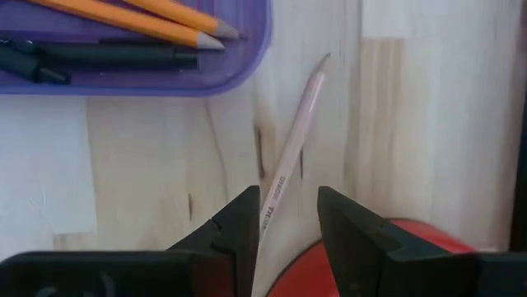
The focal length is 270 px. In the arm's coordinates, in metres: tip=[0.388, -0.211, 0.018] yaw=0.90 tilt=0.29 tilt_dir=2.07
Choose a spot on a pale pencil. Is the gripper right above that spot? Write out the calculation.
Pale pencil: pixel (292, 148)
Spot straight below the gripper: (280, 181)
Error right in the picture ~ 0.007 m
Error up in the picture ~ 0.017 m
Picture right, in the arm's axes = (cos(yaw), sin(yaw)) = (cos(0.90), sin(0.90)) = (0.622, 0.783)
Picture up, in the arm's axes = (-sin(yaw), cos(yaw)) = (-0.783, 0.622)
Move = error right * picture right + error up * picture up = 0.007 * (0.622, 0.783) + 0.017 * (-0.783, 0.622) = (-0.009, 0.016) m
New position = tip + move = (0.388, -0.211) + (-0.009, 0.016) = (0.379, -0.195) m
Distance to move = sqrt((-0.009)**2 + 0.016**2) = 0.018 m
Lined up (within 0.02 m)? 0.018 < 0.02, so yes
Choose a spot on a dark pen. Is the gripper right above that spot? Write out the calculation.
Dark pen: pixel (115, 56)
Spot straight below the gripper: (280, 181)
Error right in the picture ~ -0.072 m
Error up in the picture ~ 0.057 m
Picture right, in the arm's axes = (cos(yaw), sin(yaw)) = (cos(0.90), sin(0.90)) = (0.622, 0.783)
Picture up, in the arm's axes = (-sin(yaw), cos(yaw)) = (-0.783, 0.622)
Move = error right * picture right + error up * picture up = -0.072 * (0.622, 0.783) + 0.057 * (-0.783, 0.622) = (-0.089, -0.021) m
New position = tip + move = (0.388, -0.211) + (-0.089, -0.021) = (0.299, -0.232) m
Distance to move = sqrt((-0.089)**2 + (-0.021)**2) = 0.091 m
Lined up (within 0.02 m)? 0.091 >= 0.02, so no
